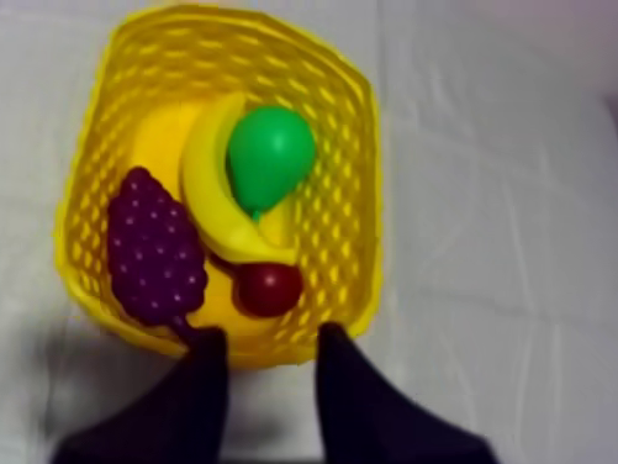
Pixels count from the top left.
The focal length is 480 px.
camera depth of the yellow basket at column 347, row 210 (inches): 13
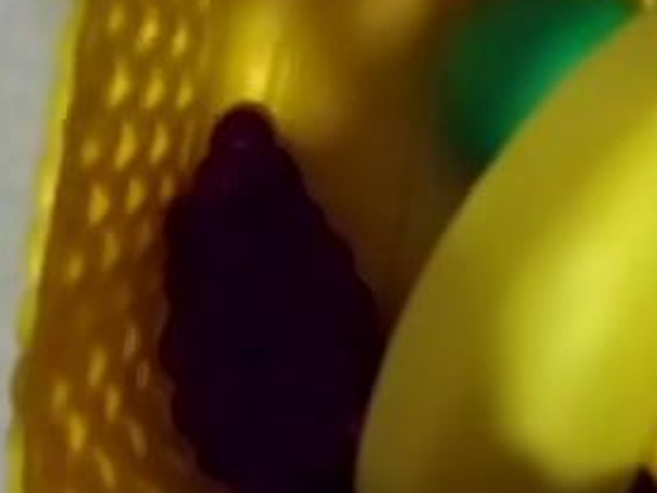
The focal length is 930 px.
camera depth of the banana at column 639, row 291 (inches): 3
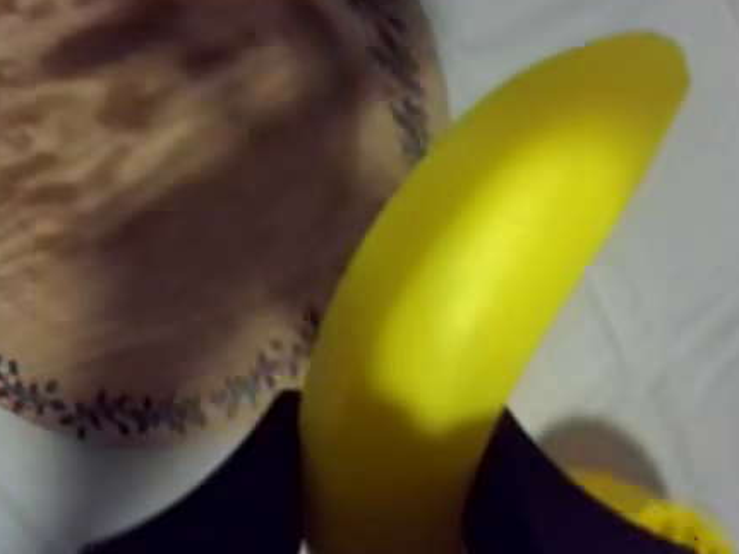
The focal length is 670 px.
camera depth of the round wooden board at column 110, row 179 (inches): 12
